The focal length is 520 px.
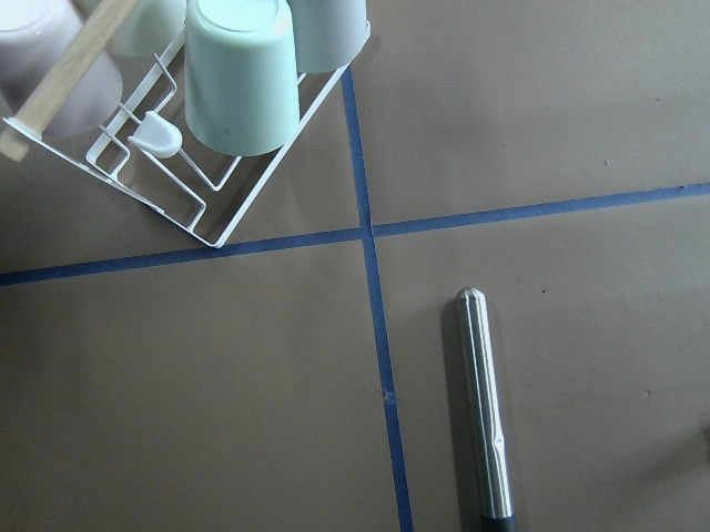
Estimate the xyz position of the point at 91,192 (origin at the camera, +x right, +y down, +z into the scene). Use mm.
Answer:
(-217, -63, 425)

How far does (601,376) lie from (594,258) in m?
0.09

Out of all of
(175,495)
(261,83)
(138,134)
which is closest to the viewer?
(138,134)

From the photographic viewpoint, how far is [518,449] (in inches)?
16.00

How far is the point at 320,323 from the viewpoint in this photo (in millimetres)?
415

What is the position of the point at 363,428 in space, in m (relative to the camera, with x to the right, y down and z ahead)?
(0.006, 0.126, 0.408)

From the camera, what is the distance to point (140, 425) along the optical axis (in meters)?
0.41

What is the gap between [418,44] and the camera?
43.7 cm

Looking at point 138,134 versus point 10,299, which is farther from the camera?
point 10,299

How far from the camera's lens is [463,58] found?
0.44 meters

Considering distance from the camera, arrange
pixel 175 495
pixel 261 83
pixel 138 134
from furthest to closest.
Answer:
pixel 175 495
pixel 261 83
pixel 138 134

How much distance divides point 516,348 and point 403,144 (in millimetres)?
190

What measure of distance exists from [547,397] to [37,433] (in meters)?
0.41

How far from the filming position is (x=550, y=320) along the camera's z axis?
0.42 metres

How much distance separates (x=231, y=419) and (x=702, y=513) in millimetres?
378

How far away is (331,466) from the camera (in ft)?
1.33

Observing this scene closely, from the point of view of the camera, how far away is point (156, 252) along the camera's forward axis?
16.55 inches

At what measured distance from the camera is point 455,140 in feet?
1.41

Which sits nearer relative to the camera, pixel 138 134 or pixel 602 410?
pixel 138 134

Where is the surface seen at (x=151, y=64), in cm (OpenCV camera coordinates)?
(-17.2, -17.2, 43.4)

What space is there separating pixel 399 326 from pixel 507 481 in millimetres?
140

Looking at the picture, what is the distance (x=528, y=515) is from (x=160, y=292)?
34.1 cm

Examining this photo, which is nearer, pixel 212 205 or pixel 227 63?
pixel 227 63
